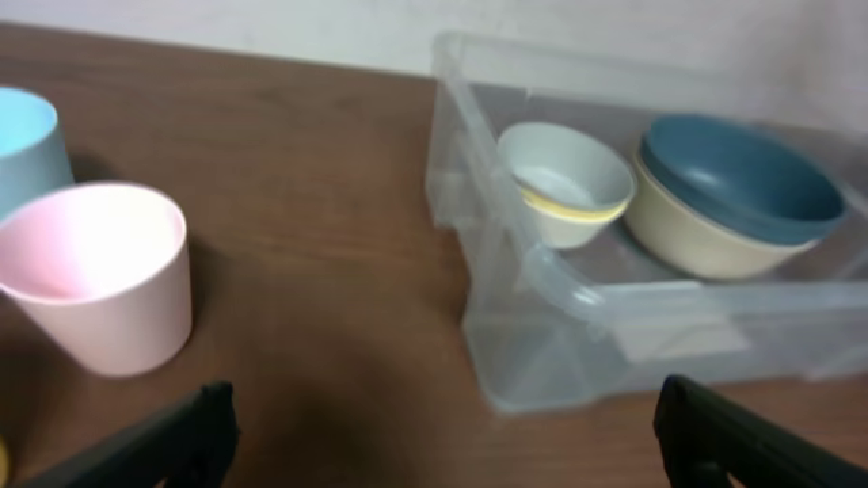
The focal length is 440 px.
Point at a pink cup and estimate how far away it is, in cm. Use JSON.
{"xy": [95, 266], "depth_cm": 24.3}
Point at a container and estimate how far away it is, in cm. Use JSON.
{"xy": [781, 319], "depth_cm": 22.0}
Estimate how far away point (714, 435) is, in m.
0.07
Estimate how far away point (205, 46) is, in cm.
53.6
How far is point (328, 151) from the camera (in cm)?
43.5
